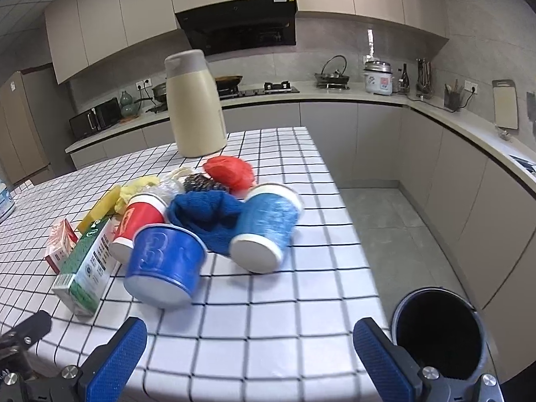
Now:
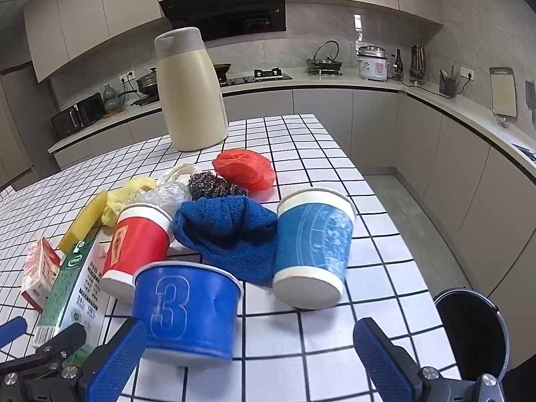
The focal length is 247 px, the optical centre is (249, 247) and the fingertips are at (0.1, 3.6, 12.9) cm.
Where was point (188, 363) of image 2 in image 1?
[165, 306]
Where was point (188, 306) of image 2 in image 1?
[164, 250]
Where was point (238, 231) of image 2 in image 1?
[216, 217]
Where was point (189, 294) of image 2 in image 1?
[165, 243]
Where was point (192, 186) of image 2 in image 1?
[186, 184]
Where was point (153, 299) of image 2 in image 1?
[143, 247]
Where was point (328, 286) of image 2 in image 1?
[266, 249]
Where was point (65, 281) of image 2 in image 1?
[83, 246]
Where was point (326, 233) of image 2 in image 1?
[269, 213]
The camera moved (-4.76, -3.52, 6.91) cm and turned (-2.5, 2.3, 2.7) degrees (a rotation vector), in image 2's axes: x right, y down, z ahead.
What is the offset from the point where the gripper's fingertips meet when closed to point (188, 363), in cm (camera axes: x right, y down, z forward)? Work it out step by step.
Match in image 1: (165, 306)
Lens distortion: too large to triangulate
Depth by eye ≈ 15.6 cm
Right of the camera ≈ -4.3 cm
Down from the camera ≈ 8.1 cm
Offset = (right, down, depth) − fingertips = (-4.3, 8.1, 15.6) − (0.1, 3.6, 12.9) = (-4.4, 4.5, 2.7) cm
Is that point where the fingertips would close? no
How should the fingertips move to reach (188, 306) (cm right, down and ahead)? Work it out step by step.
Match in image 1: (164, 250)
Lens distortion: small
Without the rotation = (164, 250) rotated by (2.5, -2.3, -2.7) degrees = (153, 243)
Shift in y = 243 − 306 = -63 px
Pixels from centre = 243 − 247 = -4 px
Depth = (focal length × move down − pixels from centre × move ahead) / shift = (247 × (-3.52) − (-4) × 6.91) / (-63) = (-869.44 − (-27.64)) / (-63) = -841.8 / (-63) = 13.4 cm
Right of the camera ≈ -3.4 cm
Down from the camera ≈ 3.3 cm
Offset = (right, down, depth) − fingertips = (-3.4, 3.3, 13.4) − (0.1, 3.6, 12.9) = (-3.5, -0.3, 0.5) cm
Is that point where the fingertips would close? maybe
